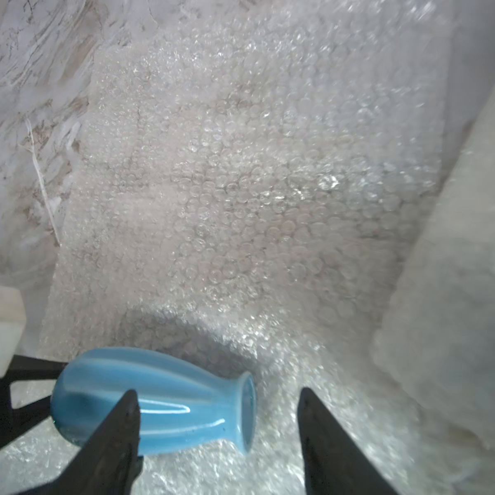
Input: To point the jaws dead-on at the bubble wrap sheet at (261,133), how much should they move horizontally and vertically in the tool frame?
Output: right 3.0 cm and up 6.6 cm
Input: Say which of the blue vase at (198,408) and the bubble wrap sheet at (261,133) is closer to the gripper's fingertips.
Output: the blue vase
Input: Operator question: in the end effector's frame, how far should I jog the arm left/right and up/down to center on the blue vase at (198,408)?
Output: left 1.2 cm and down 5.2 cm
